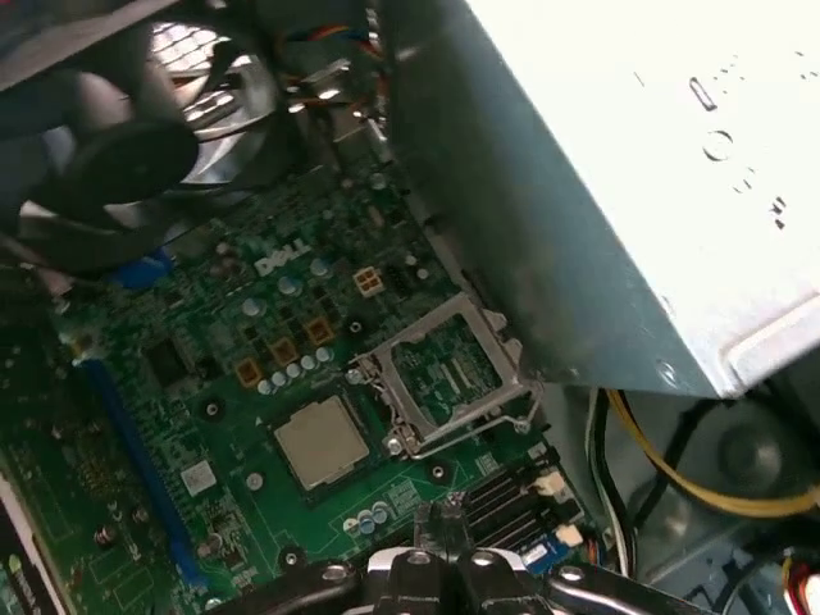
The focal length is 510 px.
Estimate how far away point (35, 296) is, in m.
0.215
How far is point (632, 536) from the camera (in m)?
0.219
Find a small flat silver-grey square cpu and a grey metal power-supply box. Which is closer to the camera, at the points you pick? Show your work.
Small flat silver-grey square cpu: pixel (322, 438), depth ≈ 22.2 cm
Grey metal power-supply box: pixel (615, 192), depth ≈ 9.6 cm
Comparison: 9.6 < 22.2
Closer: grey metal power-supply box
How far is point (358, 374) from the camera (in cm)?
23.0
